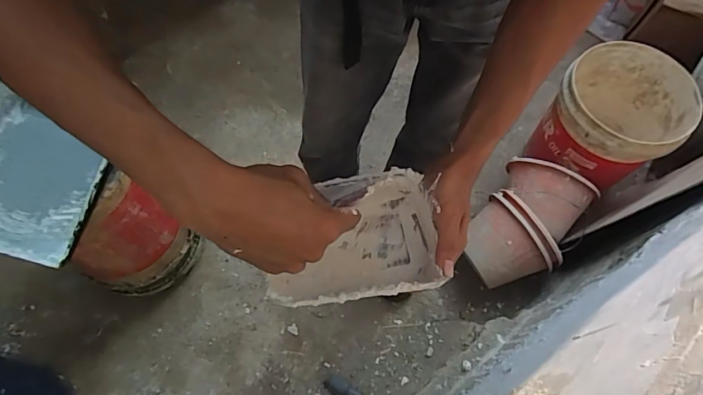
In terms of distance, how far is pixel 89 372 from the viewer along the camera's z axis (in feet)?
3.838

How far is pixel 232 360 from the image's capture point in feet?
3.853

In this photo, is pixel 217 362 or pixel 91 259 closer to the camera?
pixel 91 259

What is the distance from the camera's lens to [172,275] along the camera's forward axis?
1196 mm

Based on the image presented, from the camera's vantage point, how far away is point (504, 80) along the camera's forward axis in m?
0.415

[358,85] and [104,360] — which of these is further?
[104,360]

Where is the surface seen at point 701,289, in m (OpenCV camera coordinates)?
(0.382, 0.100, 0.482)

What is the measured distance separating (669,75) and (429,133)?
826mm

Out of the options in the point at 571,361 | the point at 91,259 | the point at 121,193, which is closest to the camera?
the point at 571,361

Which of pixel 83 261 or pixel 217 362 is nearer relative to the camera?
pixel 83 261

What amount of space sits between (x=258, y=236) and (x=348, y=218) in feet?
0.240

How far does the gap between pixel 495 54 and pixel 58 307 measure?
4.485ft

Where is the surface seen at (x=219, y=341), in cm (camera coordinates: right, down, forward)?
(-35.6, 38.9, 119.1)

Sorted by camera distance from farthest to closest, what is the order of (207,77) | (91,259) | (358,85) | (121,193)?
(207,77) > (91,259) > (121,193) > (358,85)

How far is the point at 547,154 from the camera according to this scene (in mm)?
1261

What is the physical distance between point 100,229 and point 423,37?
699mm

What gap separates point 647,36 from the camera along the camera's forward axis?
54.90 inches

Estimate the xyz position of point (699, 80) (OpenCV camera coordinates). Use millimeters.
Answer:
(896, -302, 1137)

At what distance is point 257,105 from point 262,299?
0.696 metres

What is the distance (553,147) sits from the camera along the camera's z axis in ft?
4.075

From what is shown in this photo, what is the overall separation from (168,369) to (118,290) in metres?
0.248

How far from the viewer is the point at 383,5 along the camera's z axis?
0.547 m

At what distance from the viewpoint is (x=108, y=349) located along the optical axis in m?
1.190
